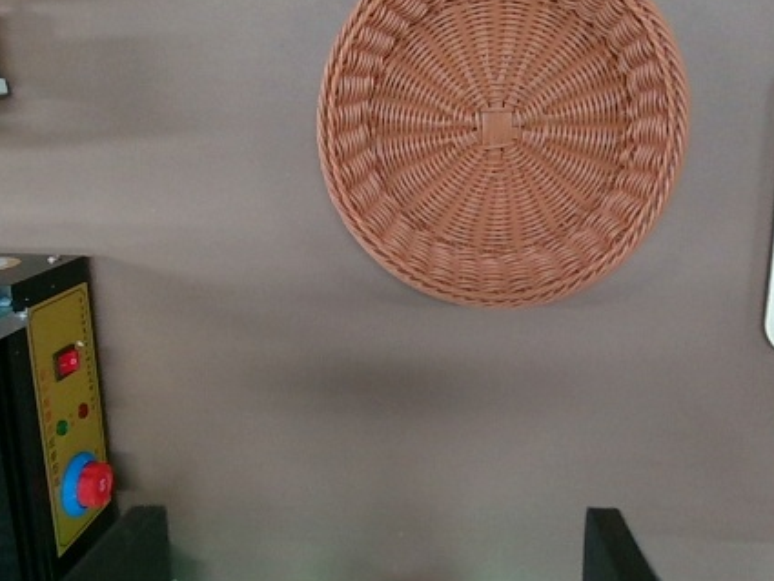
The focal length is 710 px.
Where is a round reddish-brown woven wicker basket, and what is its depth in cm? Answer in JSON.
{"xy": [505, 95], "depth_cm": 58.9}
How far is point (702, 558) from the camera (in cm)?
70.8
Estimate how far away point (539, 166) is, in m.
0.60
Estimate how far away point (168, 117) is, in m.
0.62
